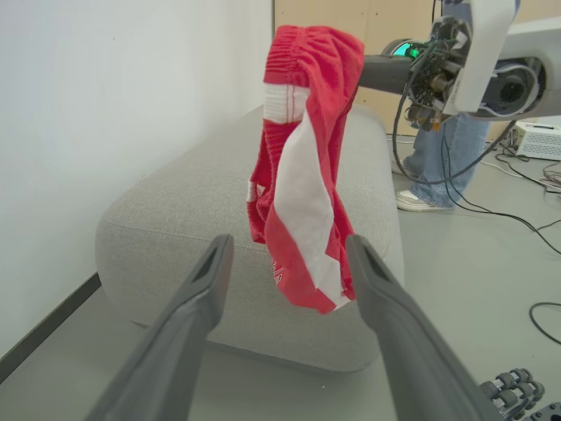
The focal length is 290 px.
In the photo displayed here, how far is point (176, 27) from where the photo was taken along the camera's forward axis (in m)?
0.96

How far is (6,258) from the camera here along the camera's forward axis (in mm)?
598

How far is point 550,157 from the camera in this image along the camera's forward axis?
63.83 inches

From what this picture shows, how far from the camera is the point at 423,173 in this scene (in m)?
1.10

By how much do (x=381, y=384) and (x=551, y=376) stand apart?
0.39 m

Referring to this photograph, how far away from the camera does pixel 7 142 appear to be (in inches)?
22.17

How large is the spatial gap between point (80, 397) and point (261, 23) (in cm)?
182.7

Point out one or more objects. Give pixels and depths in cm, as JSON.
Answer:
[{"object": "white box", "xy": [543, 140], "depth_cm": 159.5}]

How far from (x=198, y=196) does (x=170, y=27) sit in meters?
0.74

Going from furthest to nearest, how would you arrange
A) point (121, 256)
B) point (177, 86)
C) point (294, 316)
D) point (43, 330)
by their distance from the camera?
1. point (177, 86)
2. point (43, 330)
3. point (121, 256)
4. point (294, 316)

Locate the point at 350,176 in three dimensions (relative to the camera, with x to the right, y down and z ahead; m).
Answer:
(0.146, -0.072, 0.590)

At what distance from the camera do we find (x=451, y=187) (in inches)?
42.29

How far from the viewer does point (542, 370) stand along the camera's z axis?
22.97 inches

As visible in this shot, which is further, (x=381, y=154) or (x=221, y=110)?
(x=221, y=110)

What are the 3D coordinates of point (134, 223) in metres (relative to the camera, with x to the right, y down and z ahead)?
(-0.256, 0.023, 0.508)

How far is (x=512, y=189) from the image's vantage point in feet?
4.33

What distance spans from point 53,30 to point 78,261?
550mm

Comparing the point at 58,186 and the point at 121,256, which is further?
the point at 58,186
